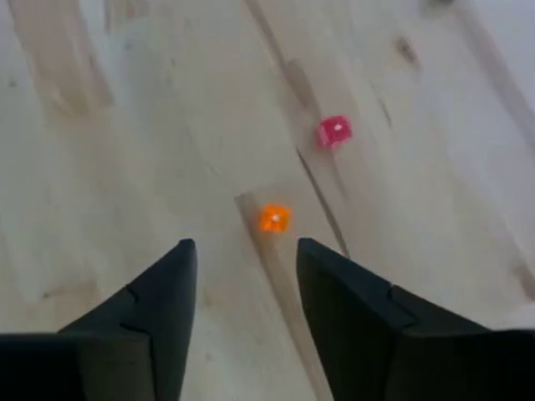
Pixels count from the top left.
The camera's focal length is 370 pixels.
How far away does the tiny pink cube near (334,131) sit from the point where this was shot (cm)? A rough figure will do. 20 centimetres.
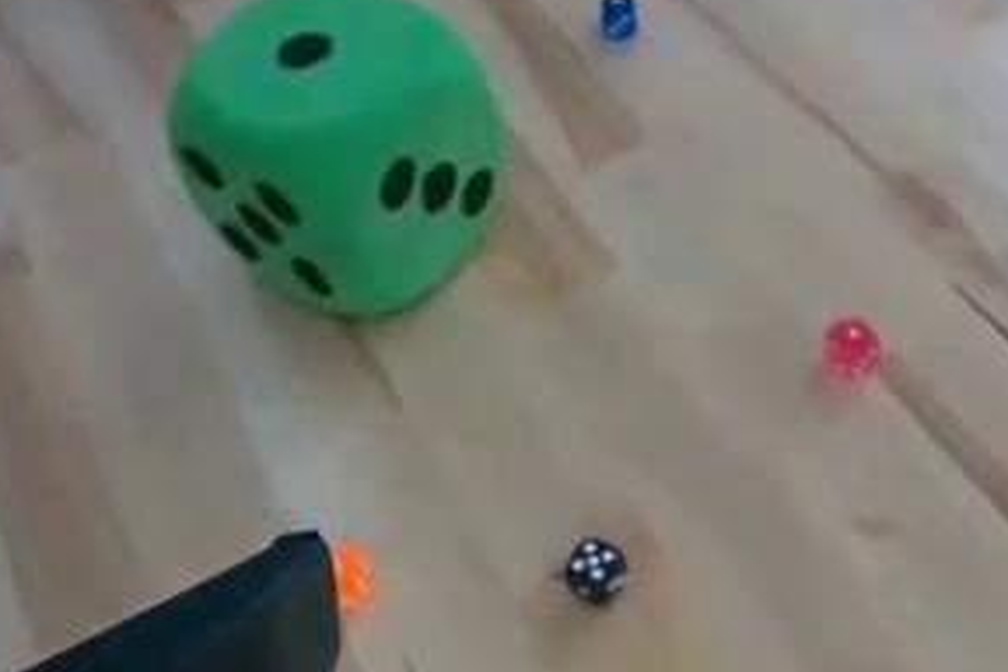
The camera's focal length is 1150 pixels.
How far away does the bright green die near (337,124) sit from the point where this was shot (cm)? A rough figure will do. 33 centimetres.
